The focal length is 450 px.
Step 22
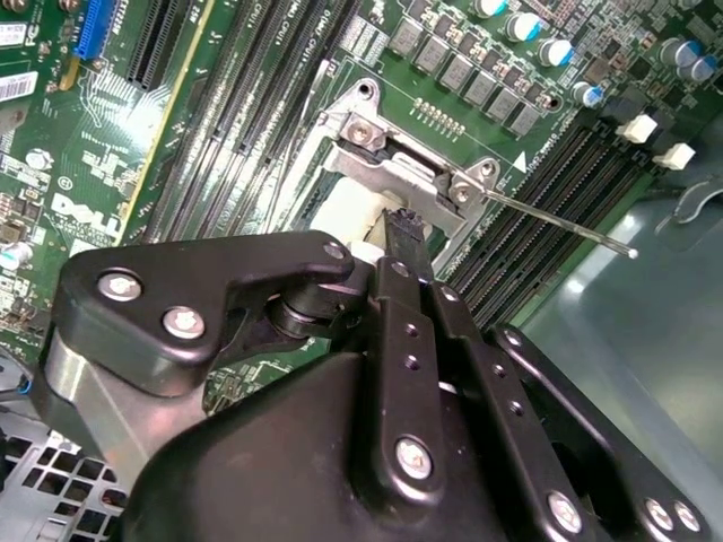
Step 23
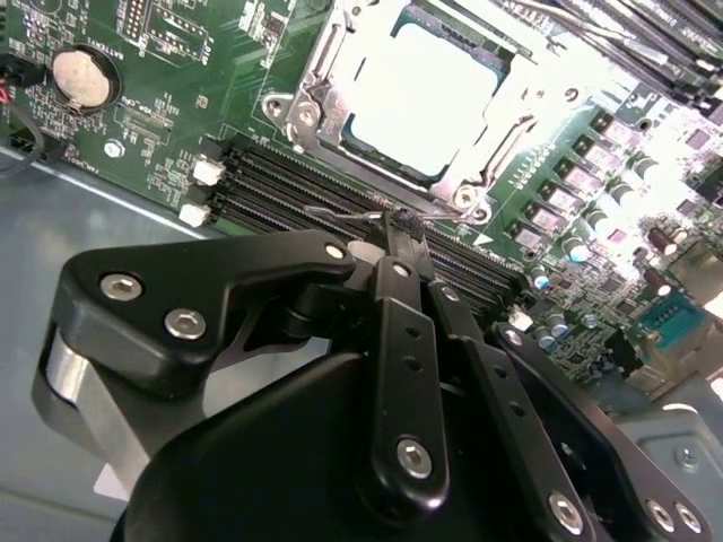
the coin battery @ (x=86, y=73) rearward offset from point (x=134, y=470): 95 mm.
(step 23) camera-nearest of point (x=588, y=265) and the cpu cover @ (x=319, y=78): The cpu cover @ (x=319, y=78).
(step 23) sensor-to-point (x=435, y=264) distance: 201 mm.
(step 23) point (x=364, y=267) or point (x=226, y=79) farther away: Point (x=226, y=79).
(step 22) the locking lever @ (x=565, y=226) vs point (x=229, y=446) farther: The locking lever @ (x=565, y=226).
